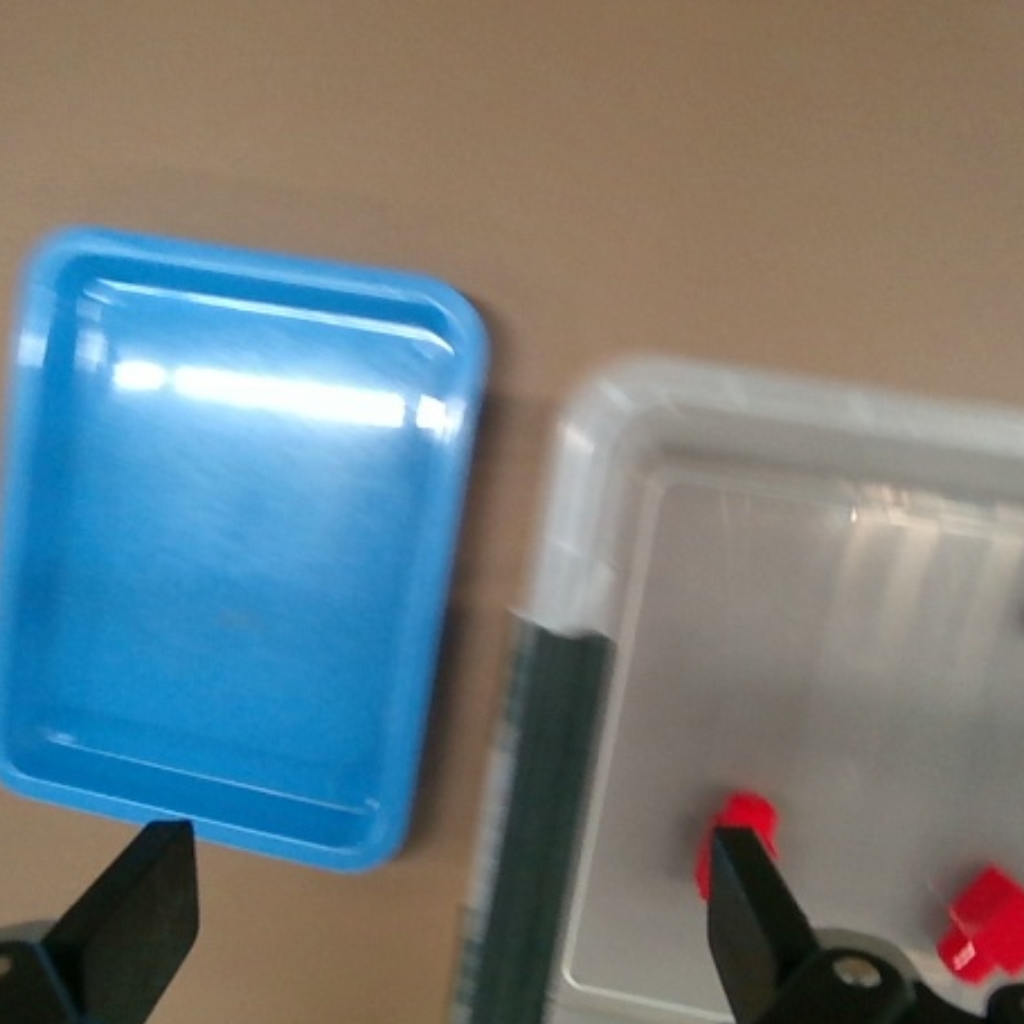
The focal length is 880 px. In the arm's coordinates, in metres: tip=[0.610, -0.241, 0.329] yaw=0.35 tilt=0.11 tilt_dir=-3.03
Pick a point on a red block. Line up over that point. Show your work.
Red block: pixel (1002, 928)
Spot straight below the gripper: (525, 689)
Error right in the image ≈ 0.232 m
Error up in the image ≈ -0.158 m
Image right, in the arm's axes = (cos(yaw), sin(yaw)) = (cos(0.35), sin(0.35)) = (0.939, 0.343)
Image up, in the arm's axes = (-sin(yaw), cos(yaw)) = (-0.343, 0.939)
Move = error right × image right + error up × image up = 0.232 × (0.939, 0.343) + (-0.158) × (-0.343, 0.939) = (0.272, -0.069) m
Goal = tip + move = (0.610, -0.241) + (0.272, -0.069) = (0.882, -0.310) m
Length of the move = √(0.272² + (-0.069)²) = 0.281 m
Lined up to begin with (within 0.02 m)? 0.281 ≥ 0.02, so no
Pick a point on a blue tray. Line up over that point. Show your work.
Blue tray: pixel (241, 428)
Spot straight below the gripper: (525, 689)
Error right in the image ≈ -0.178 m
Error up in the image ≈ 0.112 m
Image right, in the arm's axes = (cos(yaw), sin(yaw)) = (cos(0.35), sin(0.35)) = (0.939, 0.343)
Image up, in the arm's axes = (-sin(yaw), cos(yaw)) = (-0.343, 0.939)
Move = error right × image right + error up × image up = -0.178 × (0.939, 0.343) + 0.112 × (-0.343, 0.939) = (-0.206, 0.044) m
Goal = tip + move = (0.610, -0.241) + (-0.206, 0.044) = (0.404, -0.197) m
Length of the move = √((-0.206)² + 0.044²) = 0.211 m
Lined up to begin with (within 0.02 m)? 0.211 ≥ 0.02, so no
